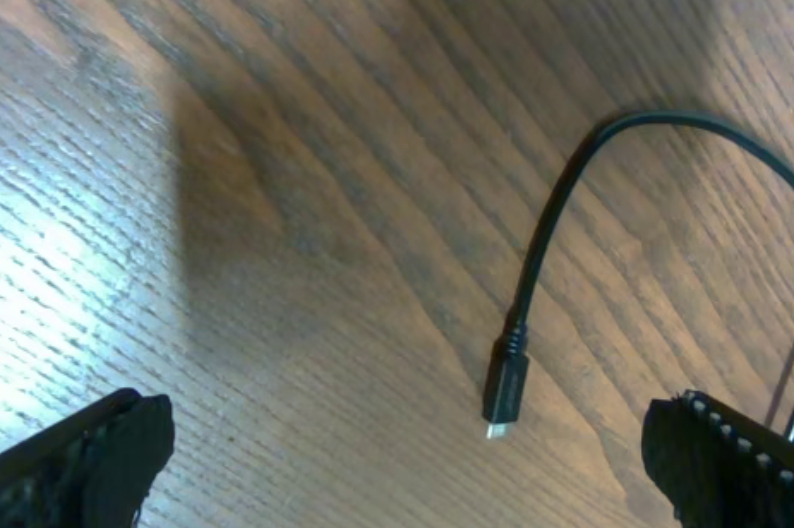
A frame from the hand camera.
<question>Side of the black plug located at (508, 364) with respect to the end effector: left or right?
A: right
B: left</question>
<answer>A</answer>
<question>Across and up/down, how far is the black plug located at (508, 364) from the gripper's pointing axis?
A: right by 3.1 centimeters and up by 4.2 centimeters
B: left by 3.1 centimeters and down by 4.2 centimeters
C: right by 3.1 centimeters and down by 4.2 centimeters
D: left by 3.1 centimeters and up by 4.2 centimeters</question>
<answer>C</answer>
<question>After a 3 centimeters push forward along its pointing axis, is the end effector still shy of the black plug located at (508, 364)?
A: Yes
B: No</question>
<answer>A</answer>
